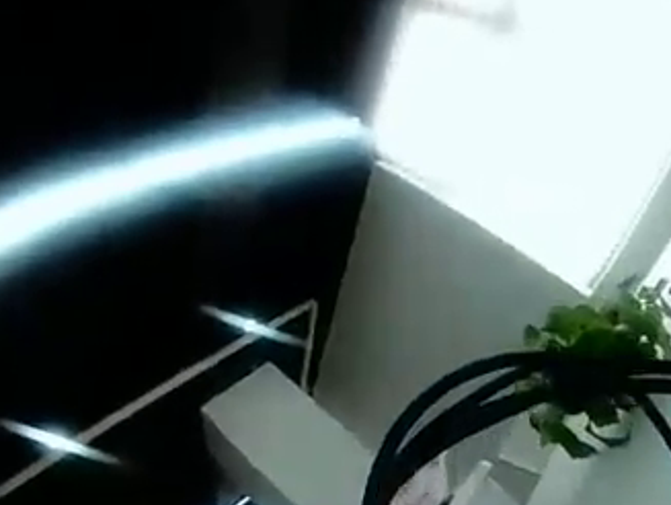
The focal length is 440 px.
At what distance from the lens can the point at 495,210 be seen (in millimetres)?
2527

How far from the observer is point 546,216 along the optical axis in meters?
2.30

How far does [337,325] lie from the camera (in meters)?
3.99

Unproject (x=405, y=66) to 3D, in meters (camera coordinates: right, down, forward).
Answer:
(0.434, -1.231, 2.645)

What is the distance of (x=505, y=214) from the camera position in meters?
2.49

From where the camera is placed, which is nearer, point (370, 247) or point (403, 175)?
point (403, 175)

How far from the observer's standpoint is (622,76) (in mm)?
1734

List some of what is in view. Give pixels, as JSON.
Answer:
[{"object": "black data cable", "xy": [575, 378]}]

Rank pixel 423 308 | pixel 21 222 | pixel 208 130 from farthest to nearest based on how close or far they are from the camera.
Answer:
pixel 423 308 > pixel 208 130 > pixel 21 222

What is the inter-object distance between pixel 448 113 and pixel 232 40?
4.422ft

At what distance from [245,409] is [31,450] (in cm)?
163.4

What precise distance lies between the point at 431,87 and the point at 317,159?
3.017 ft

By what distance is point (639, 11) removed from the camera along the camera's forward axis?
5.044 feet

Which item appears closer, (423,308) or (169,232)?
(169,232)

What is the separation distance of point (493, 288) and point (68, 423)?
2.99 meters

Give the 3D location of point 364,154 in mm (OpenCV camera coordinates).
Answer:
(210, -742, 3236)

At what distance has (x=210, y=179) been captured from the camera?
8.084 ft

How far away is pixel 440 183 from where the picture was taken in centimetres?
275.6
